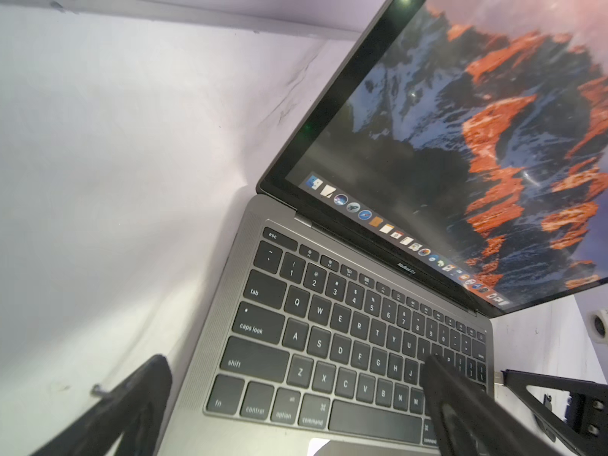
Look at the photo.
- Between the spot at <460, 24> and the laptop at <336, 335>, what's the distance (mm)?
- 174 mm
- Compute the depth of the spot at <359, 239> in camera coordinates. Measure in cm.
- 20.7 cm
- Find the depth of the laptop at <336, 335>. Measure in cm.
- 18.3 cm
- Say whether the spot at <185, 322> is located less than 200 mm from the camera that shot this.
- yes
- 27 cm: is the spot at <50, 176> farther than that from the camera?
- no
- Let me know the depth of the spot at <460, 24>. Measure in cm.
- 10.7 cm
